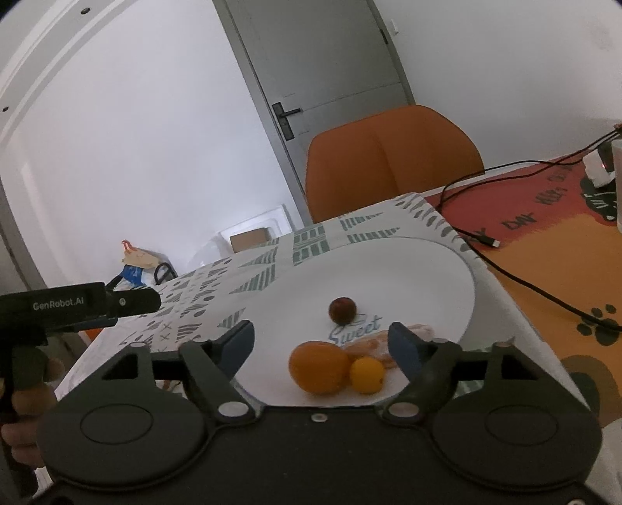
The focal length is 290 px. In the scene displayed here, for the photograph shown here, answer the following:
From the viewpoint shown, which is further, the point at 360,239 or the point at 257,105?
the point at 257,105

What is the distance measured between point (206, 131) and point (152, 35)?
855 millimetres

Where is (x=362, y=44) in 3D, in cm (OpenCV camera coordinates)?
(24.1, -122.8, 133.5)

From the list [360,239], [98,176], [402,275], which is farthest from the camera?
[98,176]

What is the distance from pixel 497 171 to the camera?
1.594 feet

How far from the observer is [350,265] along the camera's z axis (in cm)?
30.4

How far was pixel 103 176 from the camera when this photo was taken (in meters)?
1.592

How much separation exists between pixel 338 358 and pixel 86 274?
265.0 centimetres

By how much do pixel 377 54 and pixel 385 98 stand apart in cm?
27.8

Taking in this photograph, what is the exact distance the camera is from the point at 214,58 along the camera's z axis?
4.406 ft

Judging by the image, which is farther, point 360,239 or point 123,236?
point 123,236

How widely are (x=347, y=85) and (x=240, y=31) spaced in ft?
2.431

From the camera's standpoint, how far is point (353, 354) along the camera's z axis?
0.630 ft

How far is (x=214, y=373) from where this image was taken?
0.234 ft

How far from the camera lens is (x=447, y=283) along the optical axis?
215 mm

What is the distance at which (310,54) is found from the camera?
4.469 feet

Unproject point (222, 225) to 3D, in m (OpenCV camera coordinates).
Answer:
(-0.629, -0.205, 1.778)

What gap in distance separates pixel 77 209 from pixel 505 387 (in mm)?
2575

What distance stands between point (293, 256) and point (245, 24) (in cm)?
164.7

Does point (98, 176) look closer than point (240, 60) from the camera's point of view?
No

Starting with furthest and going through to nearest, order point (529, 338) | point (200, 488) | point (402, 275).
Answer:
point (402, 275), point (529, 338), point (200, 488)

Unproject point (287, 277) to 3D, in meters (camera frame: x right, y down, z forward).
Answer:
(-0.035, 0.021, 0.308)

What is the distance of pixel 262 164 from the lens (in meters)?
1.630
